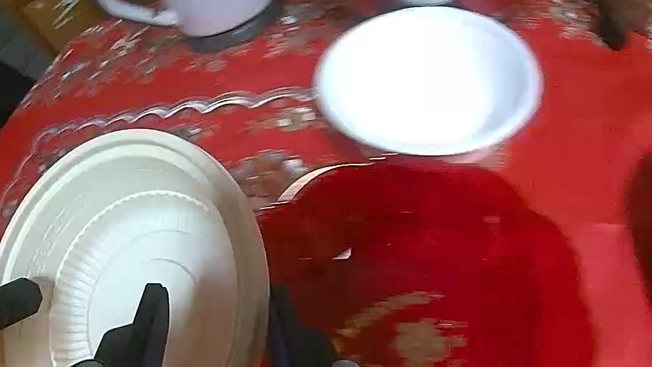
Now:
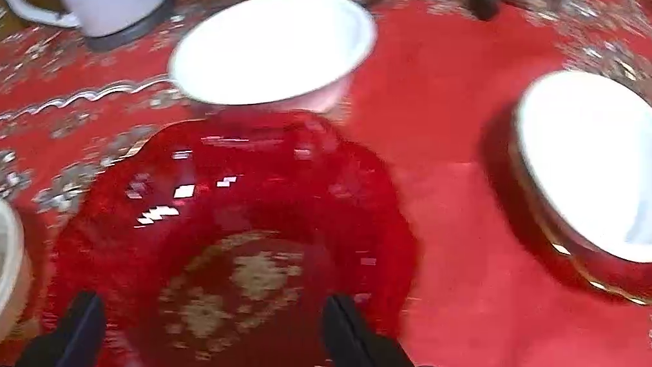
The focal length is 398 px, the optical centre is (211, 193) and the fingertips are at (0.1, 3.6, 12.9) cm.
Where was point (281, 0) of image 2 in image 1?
[426, 18]
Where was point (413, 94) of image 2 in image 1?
[556, 136]
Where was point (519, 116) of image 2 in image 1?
out of view
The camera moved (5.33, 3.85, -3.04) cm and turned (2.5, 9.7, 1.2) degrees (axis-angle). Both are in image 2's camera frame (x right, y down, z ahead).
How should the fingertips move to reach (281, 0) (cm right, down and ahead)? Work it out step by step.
In image 1: (426, 18)
Lens distortion: too large to triangulate
Depth ≈ 29.7 cm
Right of the camera ≈ 5.8 cm
Down from the camera ≈ -16.0 cm
Offset = (right, down, depth) - fingertips = (5.8, -16.0, 29.7) - (0.1, 3.6, 12.9) = (5.7, -19.6, 16.8) cm
Between the fingers? no
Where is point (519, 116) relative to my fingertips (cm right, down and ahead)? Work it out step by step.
In image 1: out of view, so can't triangulate
Depth ≈ 16.1 cm
Right of the camera ≈ 16.4 cm
Down from the camera ≈ -4.1 cm
Offset = (right, down, depth) - fingertips = (16.4, -4.1, 16.1) - (0.1, 3.6, 12.9) = (16.3, -7.7, 3.2) cm
Between the fingers? no
